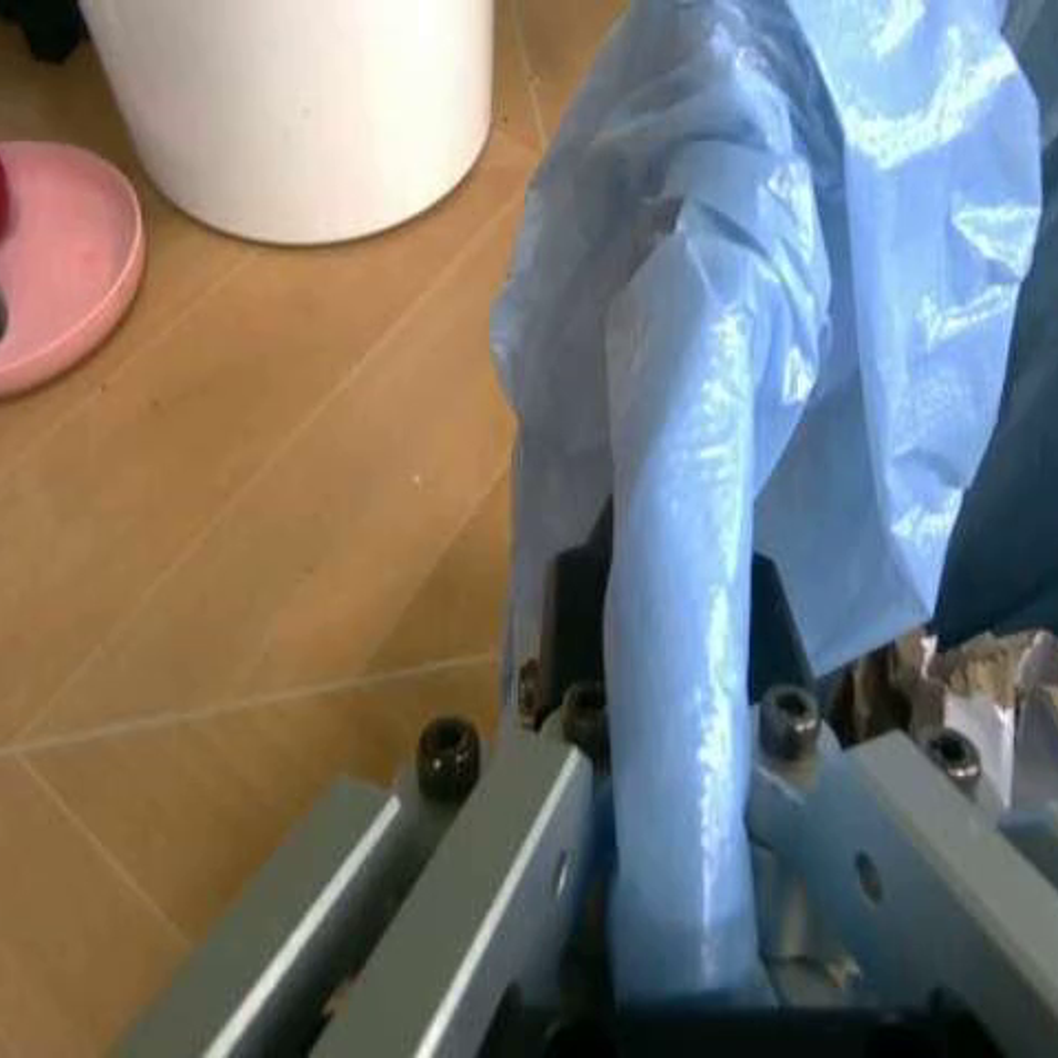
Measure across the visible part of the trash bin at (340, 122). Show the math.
Actual span ≈ 30.1 cm
Edge pixels: (126, 122), (488, 122)
Span in pixels = 488 - 126 = 362 px
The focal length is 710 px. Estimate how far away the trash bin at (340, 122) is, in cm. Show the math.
Depth = focal length * actual span / span in pixels = 710 * 30.1 / 362 = 59.0 cm
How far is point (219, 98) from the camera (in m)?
0.531
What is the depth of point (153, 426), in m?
0.525
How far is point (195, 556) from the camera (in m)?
0.485
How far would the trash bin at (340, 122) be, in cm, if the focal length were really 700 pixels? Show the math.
Depth = focal length * actual span / span in pixels = 700 * 30.1 / 362 = 58.2 cm
